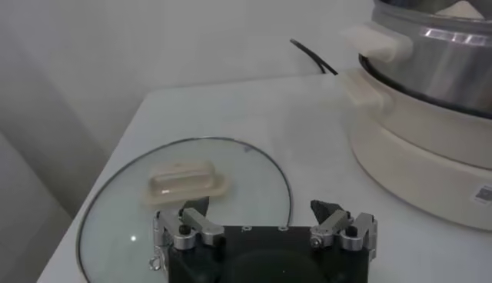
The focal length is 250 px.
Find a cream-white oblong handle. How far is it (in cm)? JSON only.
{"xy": [381, 44], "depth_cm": 24.6}
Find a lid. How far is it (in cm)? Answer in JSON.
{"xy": [115, 247], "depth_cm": 30.4}
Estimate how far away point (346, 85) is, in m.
0.327
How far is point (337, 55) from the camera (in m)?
0.627
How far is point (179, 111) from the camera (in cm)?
55.8
